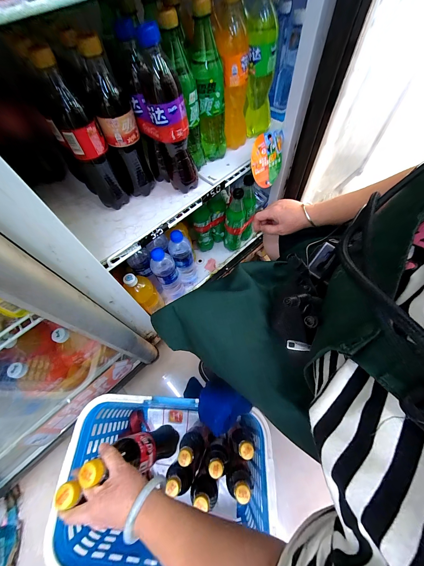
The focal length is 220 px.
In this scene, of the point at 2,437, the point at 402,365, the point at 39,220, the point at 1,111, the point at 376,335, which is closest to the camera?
the point at 402,365

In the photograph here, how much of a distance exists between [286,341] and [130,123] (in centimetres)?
43.6

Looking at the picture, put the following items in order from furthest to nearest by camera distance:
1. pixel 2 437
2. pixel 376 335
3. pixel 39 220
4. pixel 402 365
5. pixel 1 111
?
pixel 2 437
pixel 1 111
pixel 39 220
pixel 376 335
pixel 402 365

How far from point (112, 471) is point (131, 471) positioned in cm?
2.7

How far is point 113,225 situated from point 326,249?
0.408 metres

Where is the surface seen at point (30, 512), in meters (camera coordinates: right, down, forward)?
(-0.505, 0.637, 0.604)

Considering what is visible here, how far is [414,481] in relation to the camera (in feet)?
0.338

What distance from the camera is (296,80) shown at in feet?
1.383

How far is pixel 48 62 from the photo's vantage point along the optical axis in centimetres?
28.9

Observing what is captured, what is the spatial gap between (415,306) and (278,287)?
31.1 centimetres

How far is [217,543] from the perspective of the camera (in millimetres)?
227

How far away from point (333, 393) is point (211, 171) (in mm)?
510

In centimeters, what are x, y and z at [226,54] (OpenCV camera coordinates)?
(2.5, -41.0, 39.0)

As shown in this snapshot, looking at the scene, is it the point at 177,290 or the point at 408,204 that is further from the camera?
the point at 177,290

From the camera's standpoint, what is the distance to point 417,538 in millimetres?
92

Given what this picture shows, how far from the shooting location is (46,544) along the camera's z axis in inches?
15.83

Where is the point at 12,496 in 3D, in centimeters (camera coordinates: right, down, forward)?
(-57.2, 61.0, 62.1)

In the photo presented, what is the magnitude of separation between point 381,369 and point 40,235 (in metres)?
0.354

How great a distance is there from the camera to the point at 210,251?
80.6cm

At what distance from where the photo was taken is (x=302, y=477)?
594mm

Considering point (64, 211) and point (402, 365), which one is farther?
point (64, 211)

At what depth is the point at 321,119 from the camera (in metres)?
0.445

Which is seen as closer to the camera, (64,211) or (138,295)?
(64,211)
